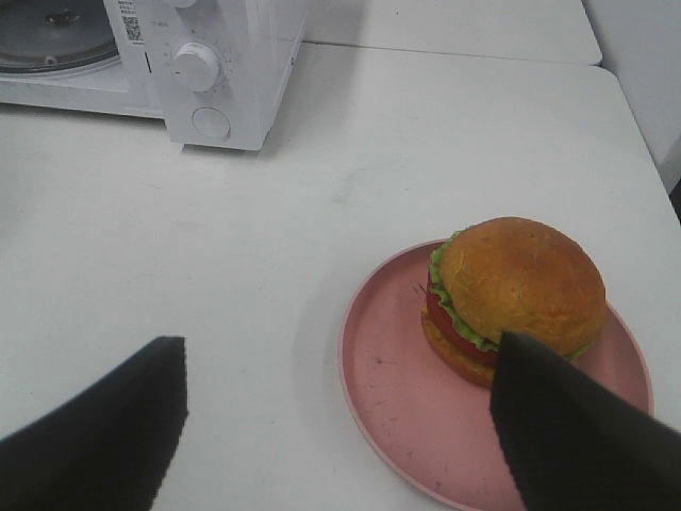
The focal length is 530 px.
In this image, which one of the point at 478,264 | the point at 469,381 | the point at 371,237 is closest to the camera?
the point at 478,264

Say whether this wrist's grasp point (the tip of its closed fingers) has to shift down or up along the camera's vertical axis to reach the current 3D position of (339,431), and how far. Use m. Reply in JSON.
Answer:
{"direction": "down", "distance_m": 0.102}

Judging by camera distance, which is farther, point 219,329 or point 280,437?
point 219,329

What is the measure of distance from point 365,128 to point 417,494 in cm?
37.3

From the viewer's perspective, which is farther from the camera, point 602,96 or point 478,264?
point 602,96

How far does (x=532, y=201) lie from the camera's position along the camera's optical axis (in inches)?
20.21

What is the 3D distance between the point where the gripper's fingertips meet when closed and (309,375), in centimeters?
27.9

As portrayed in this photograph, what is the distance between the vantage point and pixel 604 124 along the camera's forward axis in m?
0.598

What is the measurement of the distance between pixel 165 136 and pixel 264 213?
15.6cm

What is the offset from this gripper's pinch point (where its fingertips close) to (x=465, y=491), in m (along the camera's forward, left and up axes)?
(0.216, -0.078, -0.129)

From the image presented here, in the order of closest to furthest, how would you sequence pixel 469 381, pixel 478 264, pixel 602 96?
pixel 478 264, pixel 469 381, pixel 602 96

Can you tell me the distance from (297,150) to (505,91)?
0.268 meters

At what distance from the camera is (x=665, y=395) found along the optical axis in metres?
0.388

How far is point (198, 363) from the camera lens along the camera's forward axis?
39.3 cm

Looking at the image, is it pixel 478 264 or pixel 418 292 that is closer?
pixel 478 264

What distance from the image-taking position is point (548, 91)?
25.12 inches

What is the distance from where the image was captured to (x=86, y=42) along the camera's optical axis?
22.43 inches

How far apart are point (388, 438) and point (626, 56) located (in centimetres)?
55.1

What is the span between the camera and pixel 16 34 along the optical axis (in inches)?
22.63

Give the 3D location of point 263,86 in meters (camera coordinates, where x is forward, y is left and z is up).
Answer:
(0.498, 0.073, 0.139)

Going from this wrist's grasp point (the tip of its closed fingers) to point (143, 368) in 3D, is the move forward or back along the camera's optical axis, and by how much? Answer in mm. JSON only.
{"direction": "back", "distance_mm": 23}

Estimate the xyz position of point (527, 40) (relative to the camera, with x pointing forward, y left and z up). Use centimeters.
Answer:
(71.1, -24.7, 25.8)

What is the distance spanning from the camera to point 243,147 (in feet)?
1.723

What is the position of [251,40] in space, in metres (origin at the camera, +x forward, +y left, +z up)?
(0.445, 0.074, 0.162)

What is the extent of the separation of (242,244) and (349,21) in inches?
16.21

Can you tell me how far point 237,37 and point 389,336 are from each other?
0.271 m

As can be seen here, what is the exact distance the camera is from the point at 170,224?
482 mm
